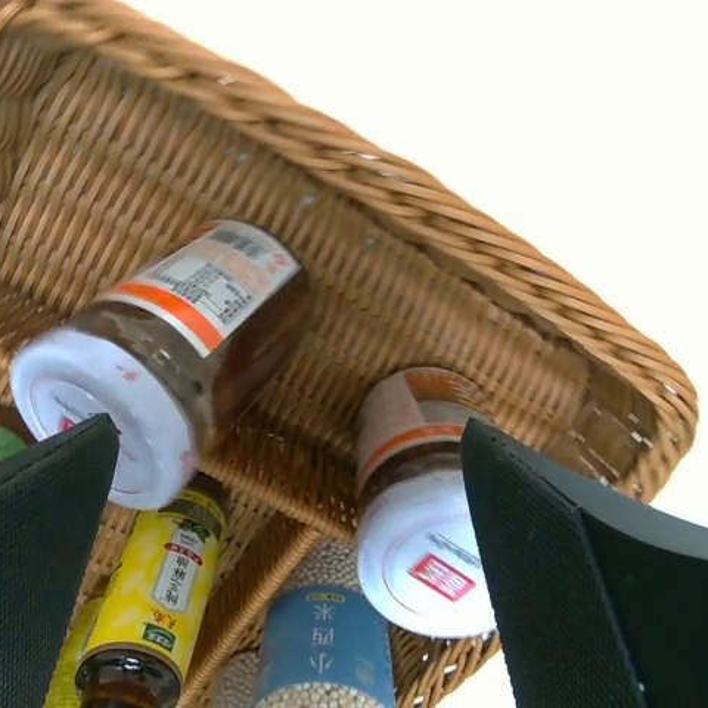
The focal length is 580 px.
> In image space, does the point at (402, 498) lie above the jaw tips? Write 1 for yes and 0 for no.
0.
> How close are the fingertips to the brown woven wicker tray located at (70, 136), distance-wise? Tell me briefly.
Around 0.154 m, I'd say.
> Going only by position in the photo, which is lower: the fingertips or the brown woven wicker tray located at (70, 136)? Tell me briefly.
In the photo, the fingertips appear lower than the brown woven wicker tray located at (70, 136).
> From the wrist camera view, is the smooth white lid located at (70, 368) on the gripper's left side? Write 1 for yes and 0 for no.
1
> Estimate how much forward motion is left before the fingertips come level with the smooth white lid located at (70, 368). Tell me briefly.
About 0.016 m along the axis.
